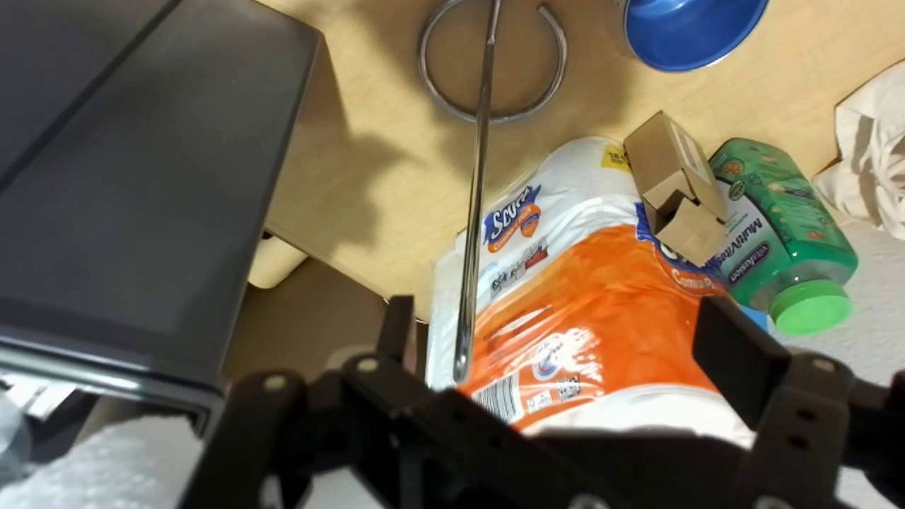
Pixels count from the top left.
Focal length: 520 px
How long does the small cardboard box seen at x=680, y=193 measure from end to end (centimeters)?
15.1
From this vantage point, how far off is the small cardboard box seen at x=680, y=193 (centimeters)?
47.0
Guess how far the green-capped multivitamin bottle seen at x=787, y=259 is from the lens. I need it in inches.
17.2
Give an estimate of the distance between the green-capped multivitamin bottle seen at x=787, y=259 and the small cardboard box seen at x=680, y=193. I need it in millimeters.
101
